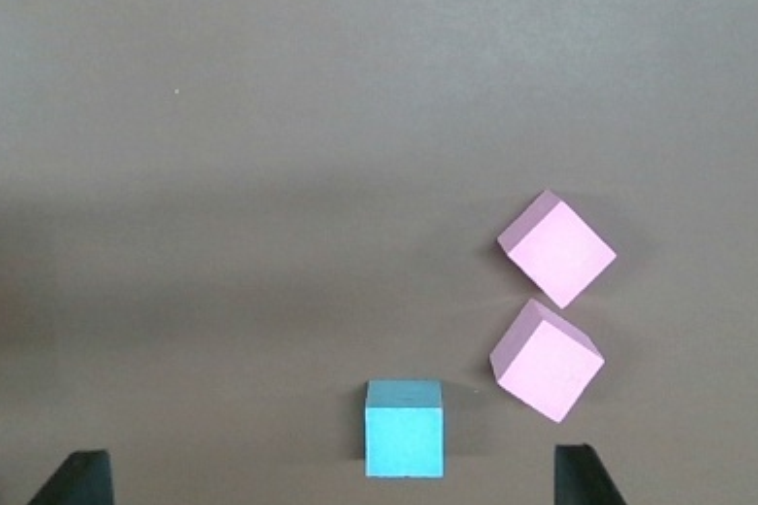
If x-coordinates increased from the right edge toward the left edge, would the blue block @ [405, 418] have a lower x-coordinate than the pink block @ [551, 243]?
No.
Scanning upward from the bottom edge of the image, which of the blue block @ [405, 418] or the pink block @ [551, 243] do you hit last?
The pink block.
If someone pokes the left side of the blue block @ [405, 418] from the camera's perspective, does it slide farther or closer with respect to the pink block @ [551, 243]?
Closer.
